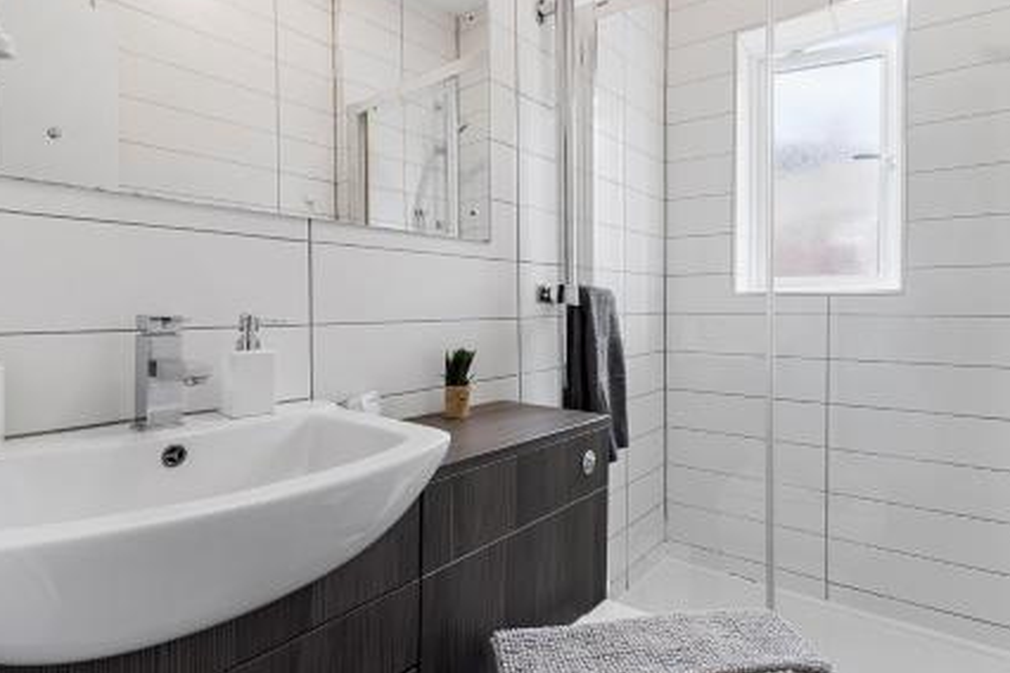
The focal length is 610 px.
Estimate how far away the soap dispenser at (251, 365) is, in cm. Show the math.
Endpoints: (248, 313), (247, 417)
Physical span ≈ 15.9 cm
Apparent span = √((248 − 247)² + (417 − 313)²) = 104 px
Depth = focal length × physical span ÷ apparent span = 610 × 15.9 ÷ 104 = 93.3 cm
